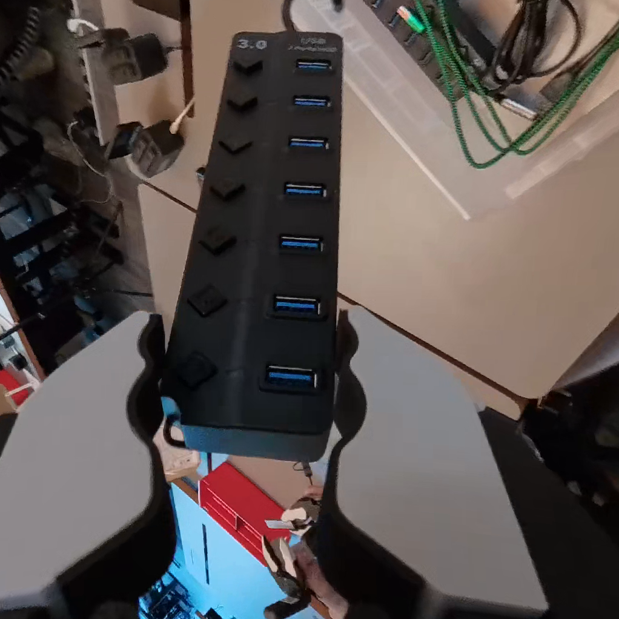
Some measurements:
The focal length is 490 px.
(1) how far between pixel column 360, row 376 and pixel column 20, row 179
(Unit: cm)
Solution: I get 251.7 centimetres.
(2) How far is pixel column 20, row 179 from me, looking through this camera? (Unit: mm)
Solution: About 2145 millimetres from the camera.
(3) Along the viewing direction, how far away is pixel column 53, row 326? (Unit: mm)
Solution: 2809 millimetres.
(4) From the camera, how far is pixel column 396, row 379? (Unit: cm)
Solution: Close to 10.5 centimetres.
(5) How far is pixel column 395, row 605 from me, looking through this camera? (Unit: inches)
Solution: Roughly 2.5 inches.
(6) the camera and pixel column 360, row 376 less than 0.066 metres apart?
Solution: no
